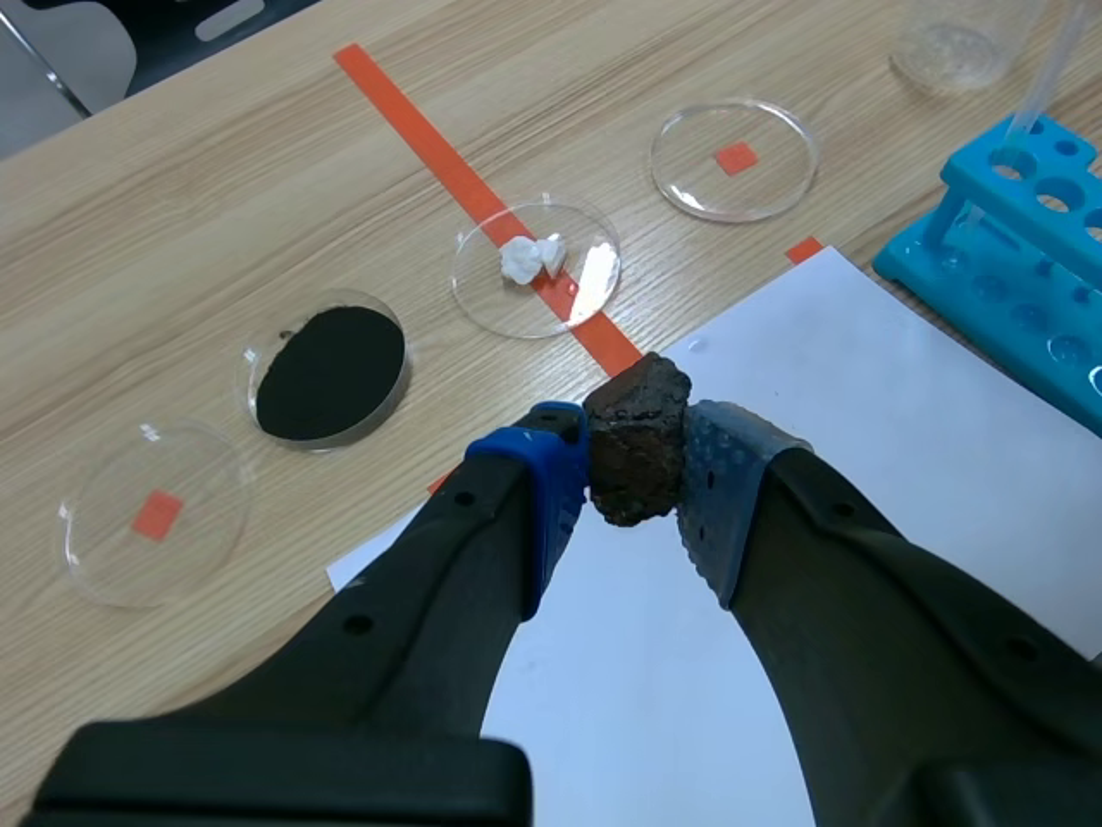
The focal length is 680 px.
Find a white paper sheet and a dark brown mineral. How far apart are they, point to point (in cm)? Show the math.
White paper sheet: at (896, 416), depth ≈ 30.5 cm
Dark brown mineral: at (636, 436), depth ≈ 13.7 cm
Gap across the image ≈ 13.8 cm
Depth gap = 30.5 - 13.7 = 16.8 cm
Total distance = √(gap across the image² + depth gap²) = √(13.8² + 16.8²) = 21.7 cm
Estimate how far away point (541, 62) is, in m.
0.44
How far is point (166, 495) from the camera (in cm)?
32.9
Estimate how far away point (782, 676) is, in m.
0.11
